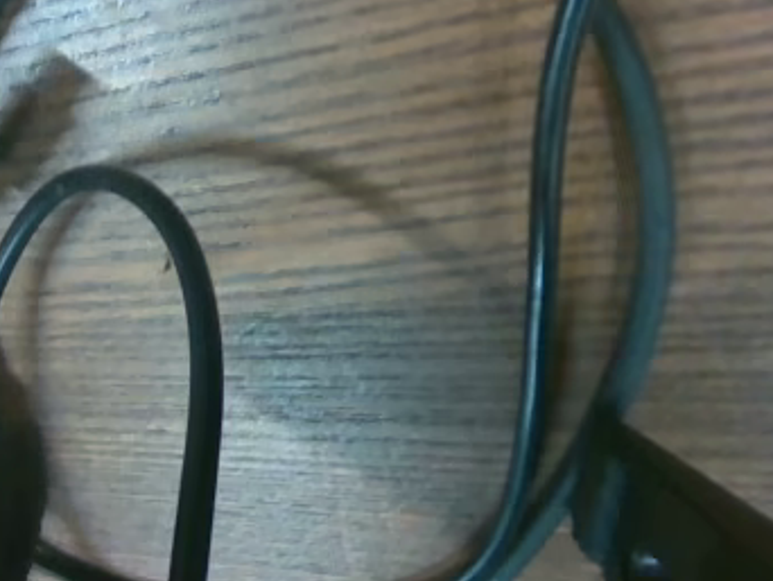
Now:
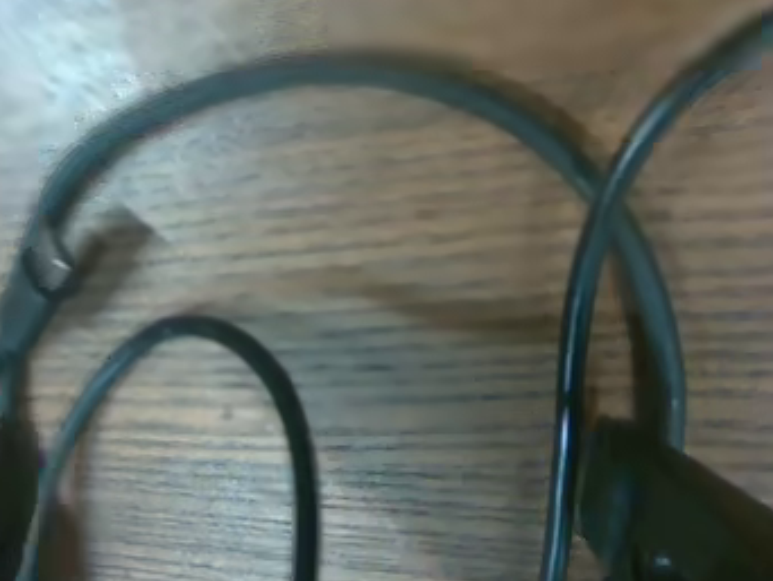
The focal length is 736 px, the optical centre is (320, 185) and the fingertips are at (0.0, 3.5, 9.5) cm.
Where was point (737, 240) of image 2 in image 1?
[724, 4]
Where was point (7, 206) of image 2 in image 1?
out of view
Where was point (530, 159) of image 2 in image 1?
out of view
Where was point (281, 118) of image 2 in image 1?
out of view
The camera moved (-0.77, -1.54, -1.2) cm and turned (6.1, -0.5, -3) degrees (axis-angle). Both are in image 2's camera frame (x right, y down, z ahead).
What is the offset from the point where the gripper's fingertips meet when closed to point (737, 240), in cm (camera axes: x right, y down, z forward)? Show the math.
Same point in image 1: (724, 4)
Lens distortion: small
Without the rotation = (724, 4) rotated by (-6.1, 0.5, 3) degrees = (732, 106)
Parallax in y = 106 - 240 = -134 px
Pixels from centre = 106 - 185 = -79 px
Depth = (focal length * move down - pixels from centre * move ahead) / parallax = (736 * (-1.54) - (-79) * (-1.2)) / (-134) = (-1133.44 - 94.8) / (-134) = -1228.24 / (-134) = 9.2 cm
Right of the camera = (x - centre x) * depth / focal length = (737 - 320) * 9.2 / 736 = 5.2 cm
Down from the camera = (y - centre y) * depth / focal length = (240 - 185) * 9.2 / 736 = 0.7 cm
From the fingertips = (right, down, depth) - fingertips = (5.2, 0.7, 9.2) - (0.0, 3.5, 9.5) = (5.2, -2.8, -0.3) cm
Between the fingers? no
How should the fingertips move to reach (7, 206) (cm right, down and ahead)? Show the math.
Same point in image 1: out of view, so can't triangulate
Depth ~ 12.7 cm
Right of the camera = (x - centre x) * depth / focal length = (7 - 320) * 12.7 / 736 = -5.4 cm
Down from the camera = (y - centre y) * depth / focal length = (206 - 185) * 12.7 / 736 = 0.4 cm
From the fingertips = (right, down, depth) - fingertips = (-5.4, 0.4, 12.7) - (0.0, 3.5, 9.5) = (-5.4, -3.1, 3.2) cm
Between the fingers? no
